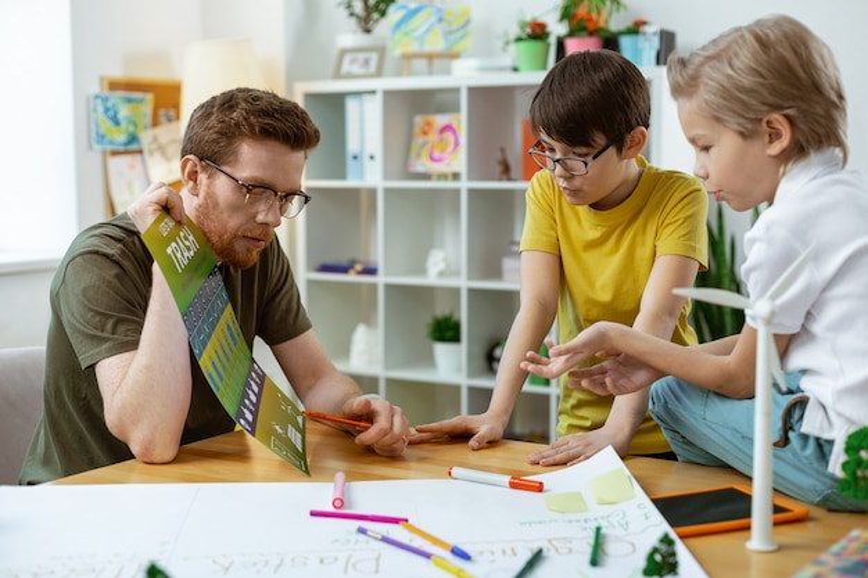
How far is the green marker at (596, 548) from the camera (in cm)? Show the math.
Edge pixels: (600, 526), (593, 567)
Actual size parallel to the image plane ≈ 4.5 cm
Size in pixels = √((600 - 593)² + (567 - 526)²) = 42 px
Focal length ≈ 1080 px
Depth = focal length · actual size / size in pixels = 1080 · 4.5 / 42 = 115.7 cm
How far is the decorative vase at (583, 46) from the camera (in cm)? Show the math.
Edge pixels: (563, 46), (603, 43)
Actual size parallel to the image plane ≈ 13.4 cm
Size in pixels = √((603 - 563)² + (46 - 43)²) = 40 px
Depth = focal length · actual size / size in pixels = 1080 · 13.4 / 40 = 361.8 cm
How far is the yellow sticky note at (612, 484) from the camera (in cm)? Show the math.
Edge pixels: (592, 495), (632, 482)
Actual size parallel to the image plane ≈ 5.4 cm
Size in pixels = √((632 - 592)² + (495 - 482)²) = 42 px
Depth = focal length · actual size / size in pixels = 1080 · 5.4 / 42 = 138.9 cm
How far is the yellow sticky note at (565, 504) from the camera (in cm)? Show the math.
Edge pixels: (544, 504), (585, 502)
Actual size parallel to the image plane ≈ 5.1 cm
Size in pixels = √((585 - 544)² + (504 - 502)²) = 41 px
Depth = focal length · actual size / size in pixels = 1080 · 5.1 / 41 = 134.3 cm
